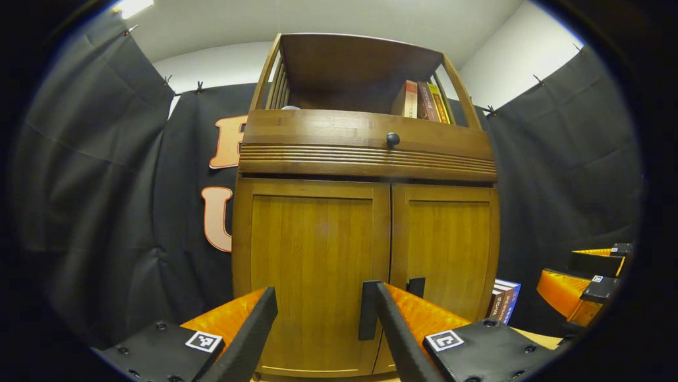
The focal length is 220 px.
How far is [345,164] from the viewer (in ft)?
1.243

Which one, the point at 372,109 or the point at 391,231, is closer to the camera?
the point at 391,231

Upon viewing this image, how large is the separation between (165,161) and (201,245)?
20.50 inches

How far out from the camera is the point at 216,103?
3.171 feet

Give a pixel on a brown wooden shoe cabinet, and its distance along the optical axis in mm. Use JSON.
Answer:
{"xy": [364, 150], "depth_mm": 391}

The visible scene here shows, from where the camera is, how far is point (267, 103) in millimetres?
552

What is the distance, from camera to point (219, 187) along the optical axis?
85.1 cm

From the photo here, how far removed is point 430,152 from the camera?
15.93 inches

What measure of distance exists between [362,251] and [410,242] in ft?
0.320

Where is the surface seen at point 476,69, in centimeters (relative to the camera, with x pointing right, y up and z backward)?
(152.2, 147.6, -154.0)

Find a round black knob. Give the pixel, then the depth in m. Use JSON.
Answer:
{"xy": [392, 138], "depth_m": 0.383}

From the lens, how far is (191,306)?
74.5 centimetres

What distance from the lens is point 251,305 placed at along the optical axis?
0.111 meters

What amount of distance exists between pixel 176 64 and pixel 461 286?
9.549 ft

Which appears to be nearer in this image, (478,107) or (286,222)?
(286,222)

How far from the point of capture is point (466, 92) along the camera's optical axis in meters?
0.503

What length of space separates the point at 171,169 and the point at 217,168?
10.67 inches

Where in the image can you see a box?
[505,300]

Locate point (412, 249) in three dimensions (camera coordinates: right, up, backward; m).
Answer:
(0.142, -0.124, -0.372)
